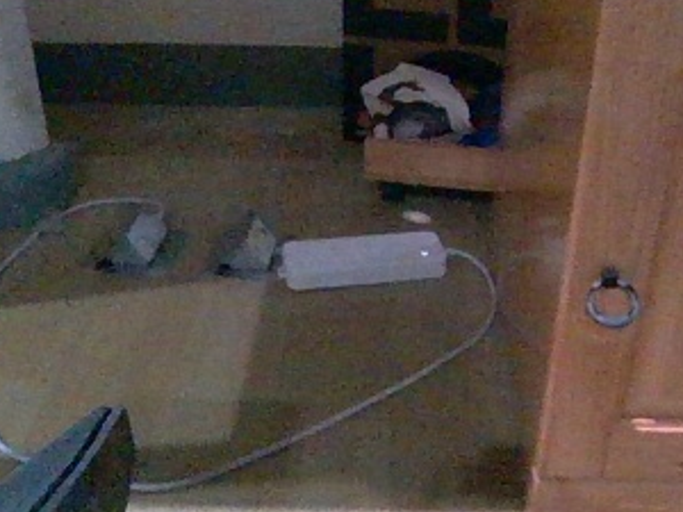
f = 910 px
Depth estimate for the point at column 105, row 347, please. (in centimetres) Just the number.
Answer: 104
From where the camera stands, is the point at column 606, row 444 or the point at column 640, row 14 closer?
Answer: point at column 640, row 14
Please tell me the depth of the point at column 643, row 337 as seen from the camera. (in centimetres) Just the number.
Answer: 71
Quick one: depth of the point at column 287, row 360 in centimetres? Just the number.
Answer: 102
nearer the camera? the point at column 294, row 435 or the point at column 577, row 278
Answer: point at column 577, row 278
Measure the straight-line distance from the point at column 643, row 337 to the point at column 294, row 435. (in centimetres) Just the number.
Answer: 38
